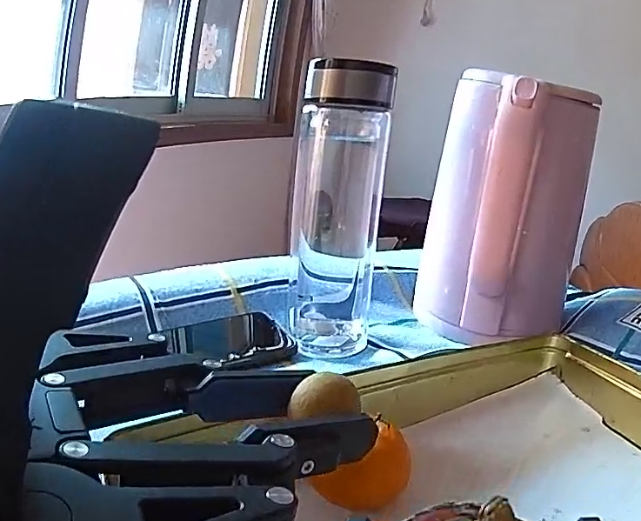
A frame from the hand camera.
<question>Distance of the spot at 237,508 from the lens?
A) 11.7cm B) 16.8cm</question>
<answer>A</answer>
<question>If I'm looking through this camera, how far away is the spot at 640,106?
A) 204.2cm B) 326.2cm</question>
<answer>A</answer>
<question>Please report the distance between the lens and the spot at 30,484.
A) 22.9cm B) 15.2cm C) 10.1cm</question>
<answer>C</answer>
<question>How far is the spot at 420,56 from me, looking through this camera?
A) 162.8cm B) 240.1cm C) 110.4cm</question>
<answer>B</answer>
